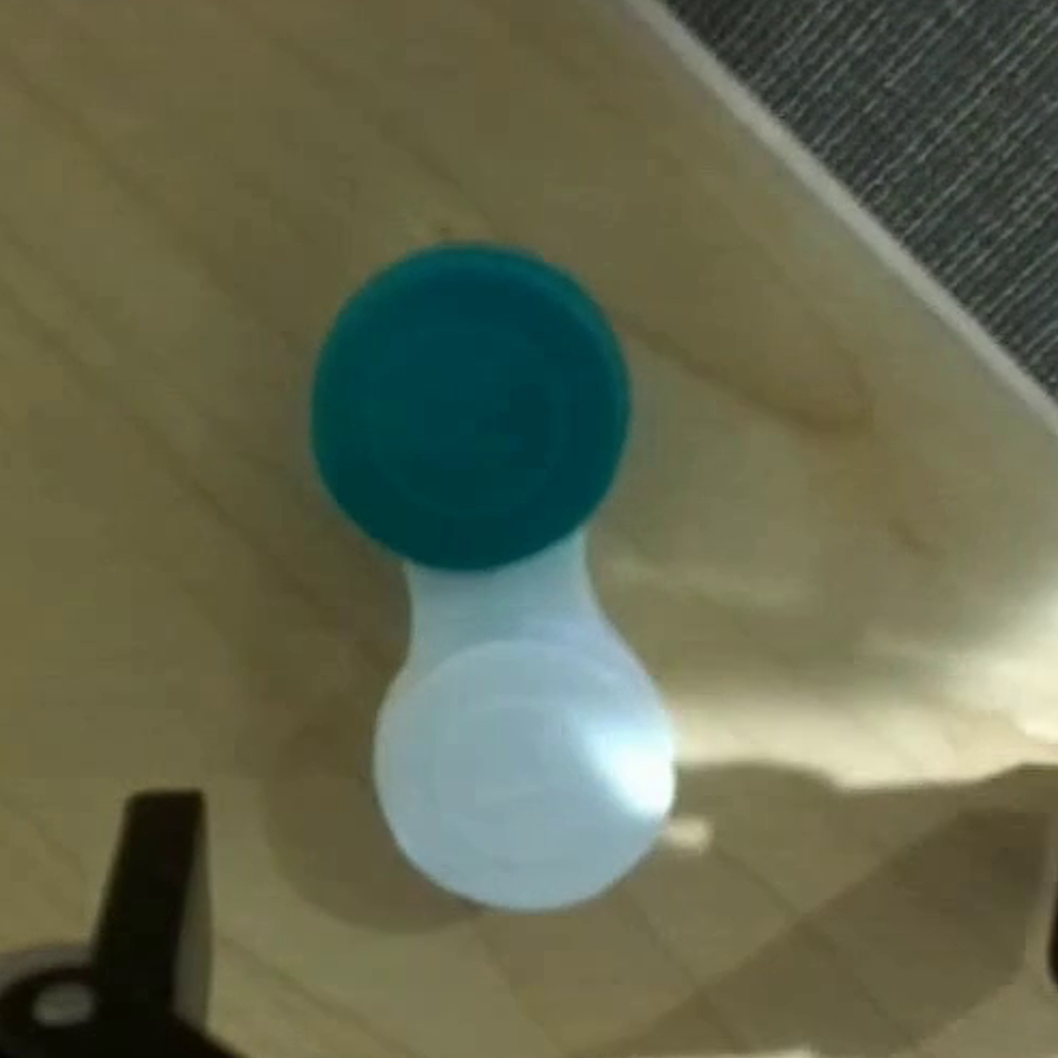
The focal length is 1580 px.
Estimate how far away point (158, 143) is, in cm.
15.2
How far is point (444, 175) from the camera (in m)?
0.151
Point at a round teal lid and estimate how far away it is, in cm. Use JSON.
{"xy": [467, 394], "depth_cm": 14.3}
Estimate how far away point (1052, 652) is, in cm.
16.1
